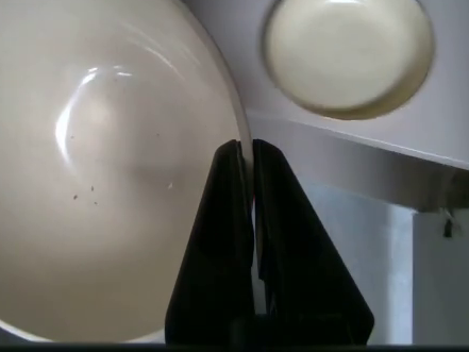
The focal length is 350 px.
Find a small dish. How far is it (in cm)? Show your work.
Pixel: (349, 42)
Opposite edges: (263, 45), (433, 45)
Apparent size = 433 - 263 = 170 px
Physical size ~ 16.0 cm
Depth = focal length * physical size / apparent size = 350 * 16.0 / 170 = 32.9 cm
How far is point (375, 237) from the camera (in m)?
0.65
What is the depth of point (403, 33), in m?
0.33
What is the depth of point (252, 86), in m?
0.34
